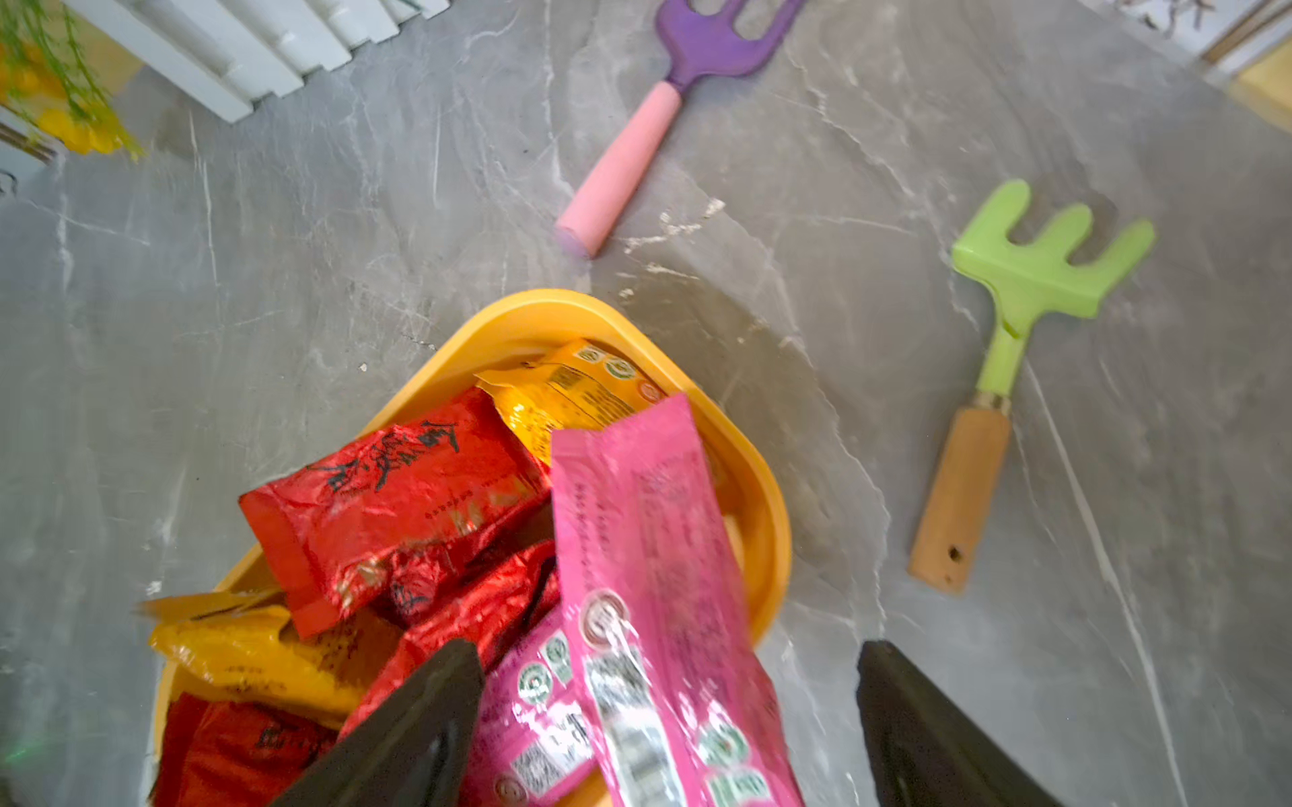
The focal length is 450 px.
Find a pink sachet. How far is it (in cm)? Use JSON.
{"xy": [679, 696], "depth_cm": 12.4}
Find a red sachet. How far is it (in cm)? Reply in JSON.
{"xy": [379, 522], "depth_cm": 16.3}
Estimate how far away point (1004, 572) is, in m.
0.215
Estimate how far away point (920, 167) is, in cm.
25.2
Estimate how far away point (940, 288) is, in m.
0.240
